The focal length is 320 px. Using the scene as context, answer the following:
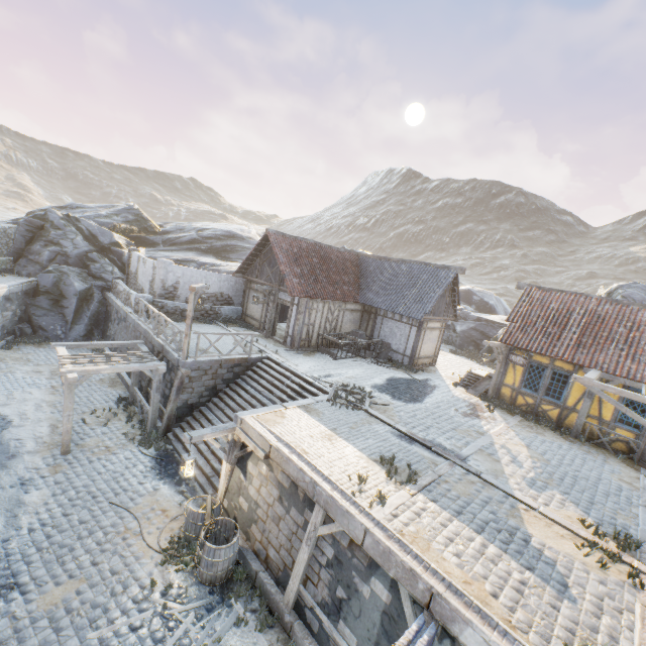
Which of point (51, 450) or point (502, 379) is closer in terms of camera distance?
point (51, 450)

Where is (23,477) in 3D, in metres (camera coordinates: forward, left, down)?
(9.84, 9.11, 4.72)

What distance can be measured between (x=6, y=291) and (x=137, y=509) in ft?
53.8

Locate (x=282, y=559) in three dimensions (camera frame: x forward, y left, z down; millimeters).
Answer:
(7820, 990, 5731)

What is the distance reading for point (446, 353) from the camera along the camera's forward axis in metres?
24.9

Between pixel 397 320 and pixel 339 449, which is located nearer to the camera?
pixel 339 449

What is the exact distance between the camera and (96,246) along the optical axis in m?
23.7

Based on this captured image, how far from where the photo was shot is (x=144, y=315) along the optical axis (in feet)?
53.3

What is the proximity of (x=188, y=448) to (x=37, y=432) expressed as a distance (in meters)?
5.49

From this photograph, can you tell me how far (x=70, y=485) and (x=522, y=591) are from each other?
12.0 meters

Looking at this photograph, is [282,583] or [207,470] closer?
[282,583]

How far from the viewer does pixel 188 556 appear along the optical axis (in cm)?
809

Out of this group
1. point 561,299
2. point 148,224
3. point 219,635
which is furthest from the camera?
point 148,224

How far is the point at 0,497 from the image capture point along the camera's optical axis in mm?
9047

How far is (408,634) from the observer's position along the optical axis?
4.77 m

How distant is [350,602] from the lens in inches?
254

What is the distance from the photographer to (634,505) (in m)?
9.06

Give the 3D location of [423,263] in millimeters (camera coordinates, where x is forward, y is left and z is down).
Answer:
(19469, -6054, -3559)

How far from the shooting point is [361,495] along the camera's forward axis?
7.25 meters

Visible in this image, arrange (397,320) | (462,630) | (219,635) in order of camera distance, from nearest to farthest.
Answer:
(462,630), (219,635), (397,320)

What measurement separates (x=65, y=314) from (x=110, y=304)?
2.63 m

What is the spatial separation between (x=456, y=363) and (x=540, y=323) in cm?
787

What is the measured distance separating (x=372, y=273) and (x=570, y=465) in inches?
553
